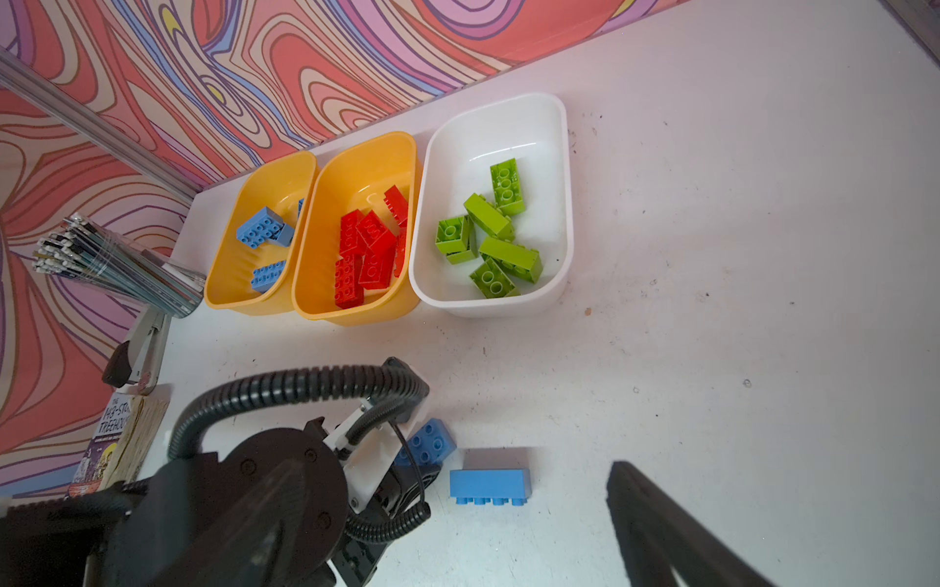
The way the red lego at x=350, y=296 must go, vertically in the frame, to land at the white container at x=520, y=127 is up.
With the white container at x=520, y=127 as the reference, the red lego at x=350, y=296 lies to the left in the picture.
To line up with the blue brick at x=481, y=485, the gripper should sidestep right.
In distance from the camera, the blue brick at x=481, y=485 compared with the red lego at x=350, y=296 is closer.
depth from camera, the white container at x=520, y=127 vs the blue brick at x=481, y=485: farther
